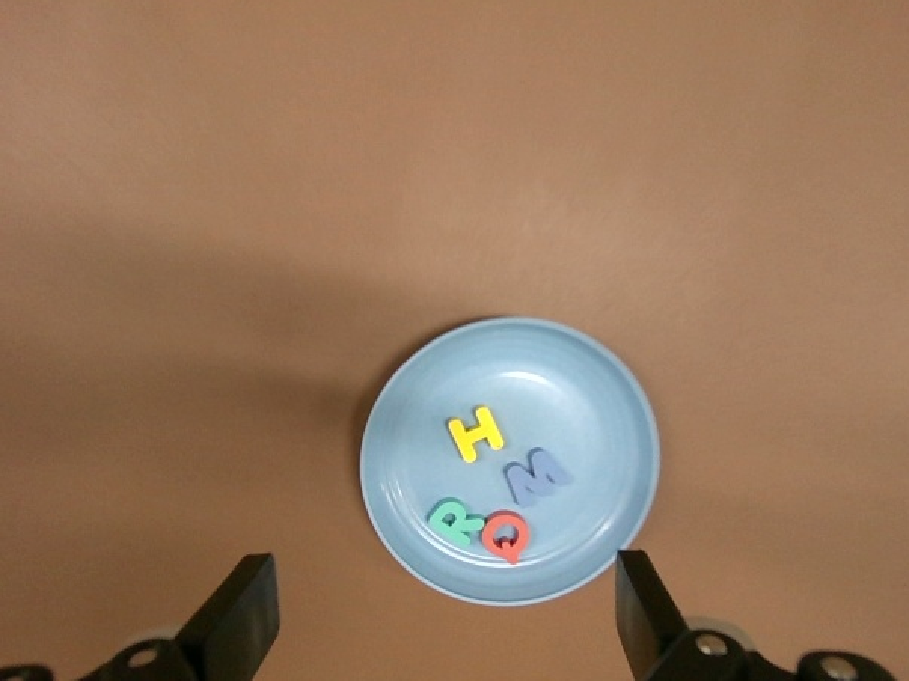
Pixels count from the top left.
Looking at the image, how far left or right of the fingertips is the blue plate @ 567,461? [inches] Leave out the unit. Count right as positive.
+2.7
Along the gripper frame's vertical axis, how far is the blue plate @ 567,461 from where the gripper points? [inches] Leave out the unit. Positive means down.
+1.8
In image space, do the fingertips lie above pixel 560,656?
yes
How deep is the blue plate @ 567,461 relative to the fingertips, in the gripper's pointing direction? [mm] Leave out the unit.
234
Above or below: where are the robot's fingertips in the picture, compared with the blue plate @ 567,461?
below
